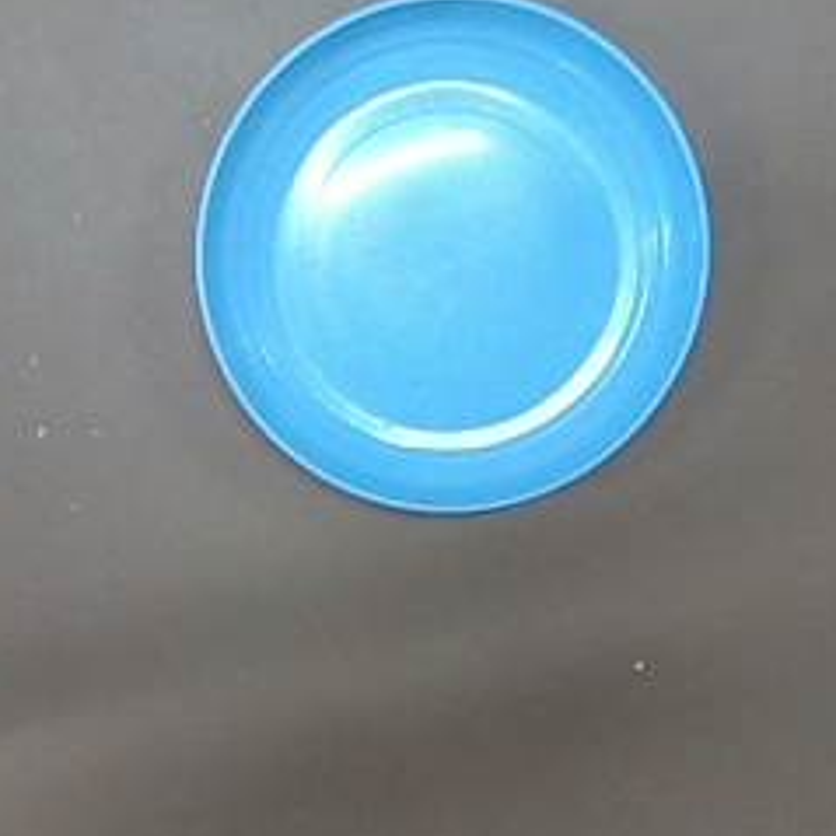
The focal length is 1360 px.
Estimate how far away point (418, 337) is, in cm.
54.6
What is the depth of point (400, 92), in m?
0.525
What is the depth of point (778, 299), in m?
0.549
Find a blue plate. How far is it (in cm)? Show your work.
Location: (452, 208)
Opposite edges: (197, 253), (708, 253)
Apparent span = 708 - 197 = 511 px
Actual span ≈ 19.9 cm
Depth = focal length · actual span / apparent span = 1360 · 19.9 / 511 = 53.0 cm
